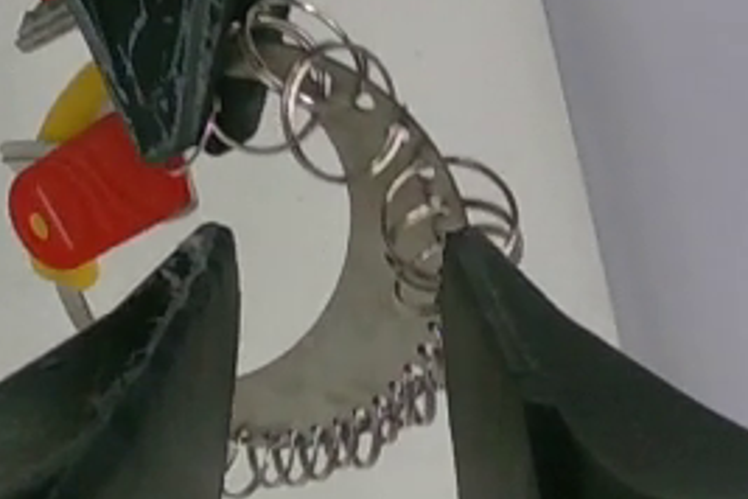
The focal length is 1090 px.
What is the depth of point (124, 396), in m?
0.087
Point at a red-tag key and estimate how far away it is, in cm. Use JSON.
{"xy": [88, 194], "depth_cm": 20.1}
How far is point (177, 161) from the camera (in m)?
0.186
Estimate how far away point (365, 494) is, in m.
0.526
